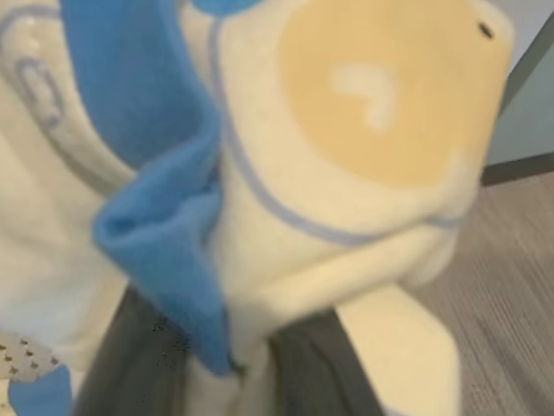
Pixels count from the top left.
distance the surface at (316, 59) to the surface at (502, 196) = 50.5 centimetres
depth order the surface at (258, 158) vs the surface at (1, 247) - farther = the surface at (1, 247)
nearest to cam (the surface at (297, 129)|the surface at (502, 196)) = the surface at (297, 129)
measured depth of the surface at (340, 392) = 6.8 centimetres
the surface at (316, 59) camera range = 7.1 centimetres
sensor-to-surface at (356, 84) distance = 7.2 centimetres
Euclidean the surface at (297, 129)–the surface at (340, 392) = 2.9 centimetres
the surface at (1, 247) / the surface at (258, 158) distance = 4.7 centimetres
